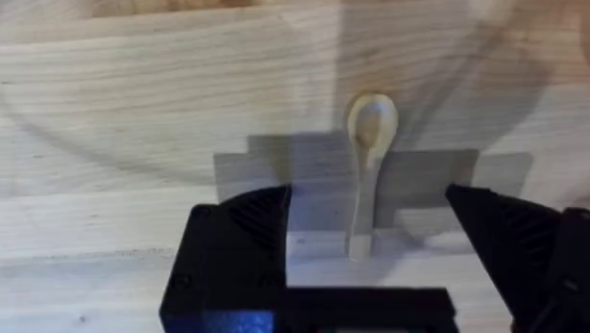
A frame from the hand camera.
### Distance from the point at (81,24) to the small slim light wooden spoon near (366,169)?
Roughly 15.9 cm

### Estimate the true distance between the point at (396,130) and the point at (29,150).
Roughly 19.9 cm

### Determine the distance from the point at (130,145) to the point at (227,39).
Roughly 7.8 cm

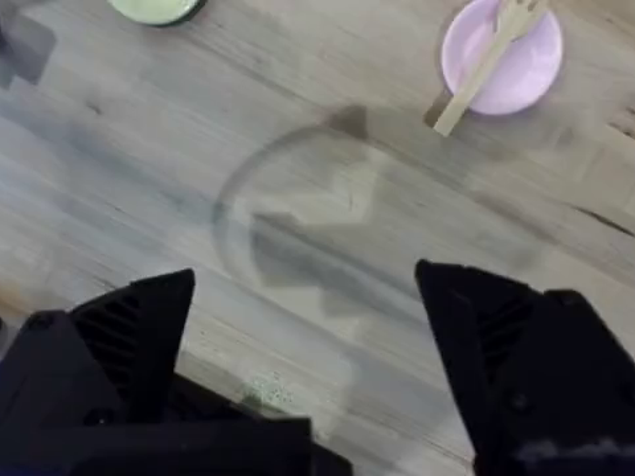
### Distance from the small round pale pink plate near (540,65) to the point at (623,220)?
Roughly 13.2 cm

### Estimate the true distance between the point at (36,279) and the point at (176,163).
Roughly 15.6 cm

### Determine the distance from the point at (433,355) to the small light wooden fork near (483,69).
Roughly 22.0 cm

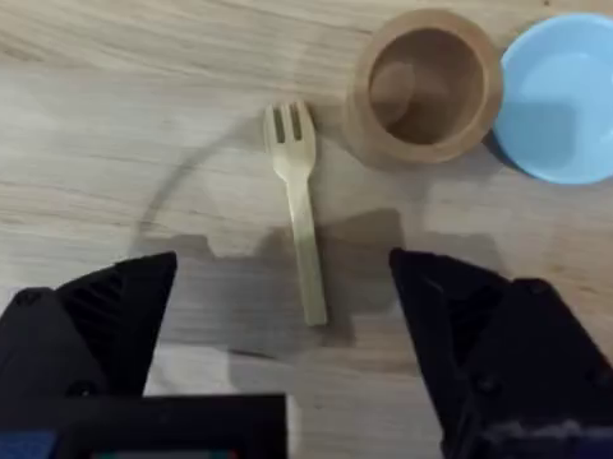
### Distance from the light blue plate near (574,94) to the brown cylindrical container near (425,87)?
Roughly 7.5 cm

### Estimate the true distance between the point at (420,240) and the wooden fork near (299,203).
Roughly 6.4 cm

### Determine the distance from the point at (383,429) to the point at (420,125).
Roughly 15.6 cm

